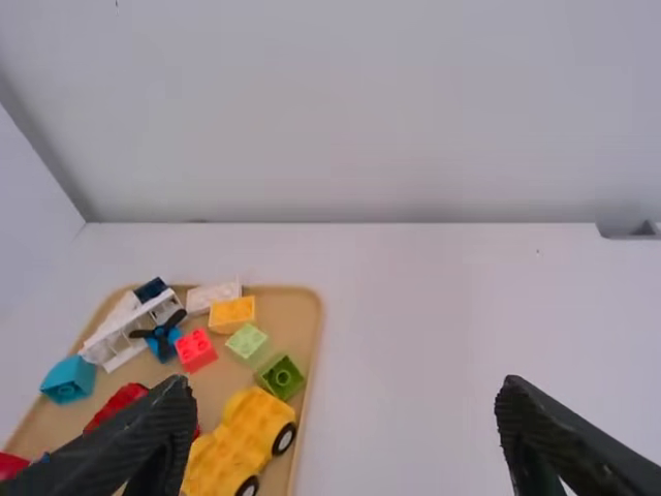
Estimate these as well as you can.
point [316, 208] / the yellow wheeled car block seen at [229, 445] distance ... 34.0 cm
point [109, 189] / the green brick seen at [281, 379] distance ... 43.3 cm
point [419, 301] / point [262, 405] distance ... 19.7 cm
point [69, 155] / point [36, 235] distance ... 12.4 cm
